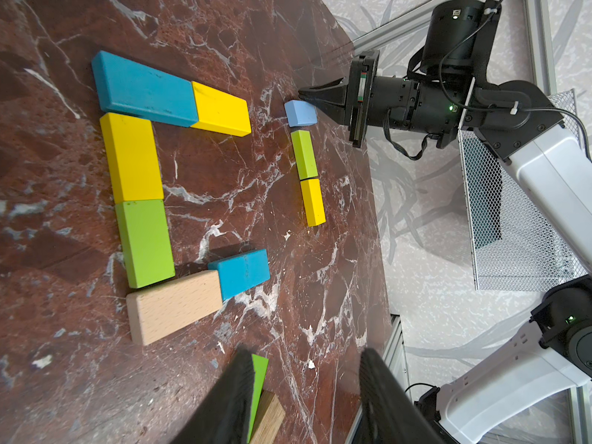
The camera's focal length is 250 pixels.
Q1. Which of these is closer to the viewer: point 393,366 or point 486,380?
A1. Point 486,380

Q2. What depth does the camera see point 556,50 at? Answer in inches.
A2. ~19.3 inches

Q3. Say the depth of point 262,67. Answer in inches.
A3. ~11.9 inches

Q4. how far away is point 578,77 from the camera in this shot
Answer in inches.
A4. ~18.8 inches

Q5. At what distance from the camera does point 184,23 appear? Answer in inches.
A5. ~8.5 inches

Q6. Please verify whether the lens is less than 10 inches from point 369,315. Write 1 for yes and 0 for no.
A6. 0

